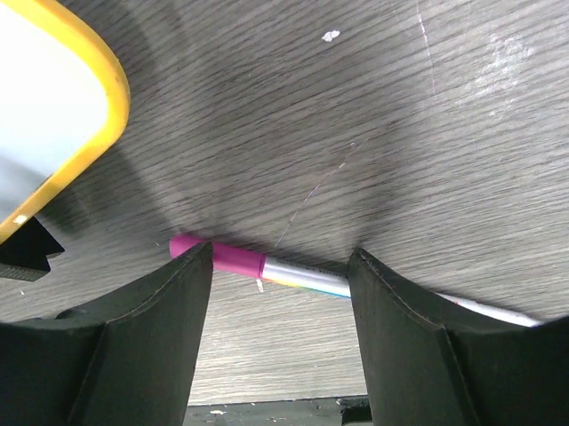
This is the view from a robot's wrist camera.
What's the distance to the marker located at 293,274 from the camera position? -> Relative to the camera, the marker located at 293,274 sits at a depth of 157 mm.
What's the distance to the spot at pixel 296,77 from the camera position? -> Relative to the camera, the spot at pixel 296,77 sits at a depth of 116 mm.
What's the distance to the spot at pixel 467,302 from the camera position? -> Relative to the camera, the spot at pixel 467,302 sits at a depth of 152 mm.
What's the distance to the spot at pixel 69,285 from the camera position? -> Relative to the camera, the spot at pixel 69,285 sits at a depth of 202 mm.
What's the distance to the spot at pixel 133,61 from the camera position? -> Relative to the camera, the spot at pixel 133,61 sits at a depth of 124 mm.
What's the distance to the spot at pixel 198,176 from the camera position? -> Relative to the camera, the spot at pixel 198,176 sits at a depth of 145 mm.
